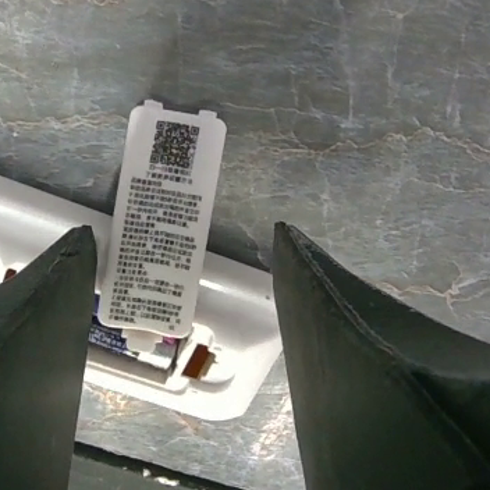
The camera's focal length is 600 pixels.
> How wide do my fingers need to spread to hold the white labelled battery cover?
Approximately 2.4 cm.
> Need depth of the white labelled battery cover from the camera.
Roughly 14.7 cm from the viewpoint.
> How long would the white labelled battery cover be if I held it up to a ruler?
Looks like 5.5 cm.
